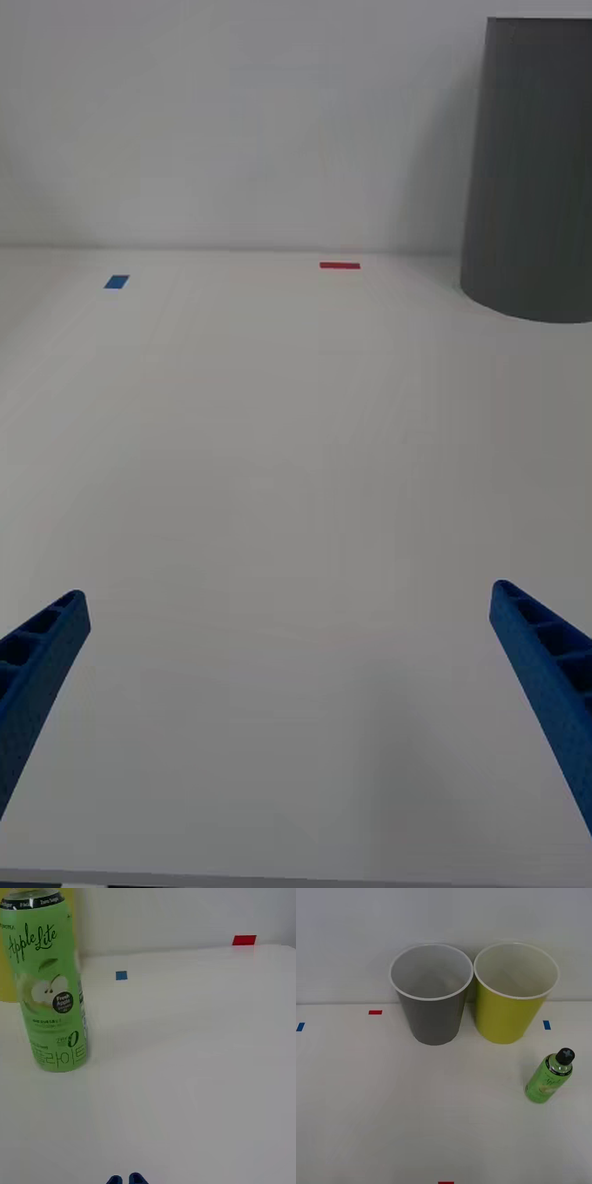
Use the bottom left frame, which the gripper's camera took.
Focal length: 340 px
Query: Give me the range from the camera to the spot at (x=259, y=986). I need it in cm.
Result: 54.5 centimetres or so.
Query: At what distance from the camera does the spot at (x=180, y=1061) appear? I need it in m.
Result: Its depth is about 0.375 metres.
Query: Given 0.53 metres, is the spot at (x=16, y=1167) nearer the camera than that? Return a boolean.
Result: true
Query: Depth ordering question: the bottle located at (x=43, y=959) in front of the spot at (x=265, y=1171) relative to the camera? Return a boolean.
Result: false
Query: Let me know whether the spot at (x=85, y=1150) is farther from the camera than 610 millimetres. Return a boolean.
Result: false
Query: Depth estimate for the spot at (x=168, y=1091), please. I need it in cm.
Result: 33.2 centimetres.
